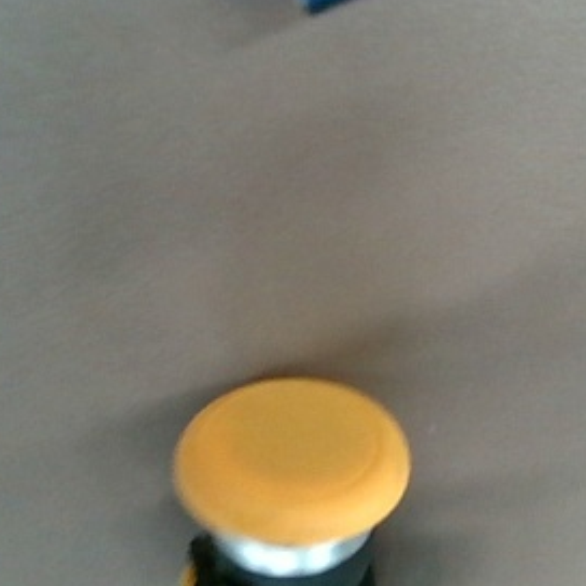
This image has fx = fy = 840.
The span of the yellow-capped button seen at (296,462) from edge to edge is 3.9 cm.
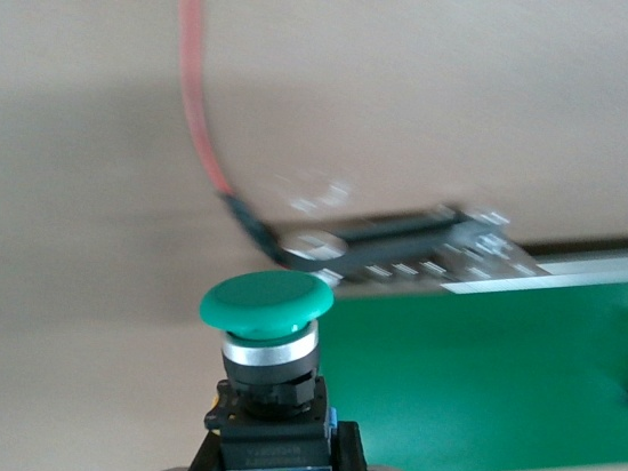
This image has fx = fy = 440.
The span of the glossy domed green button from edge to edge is 3.7 cm.
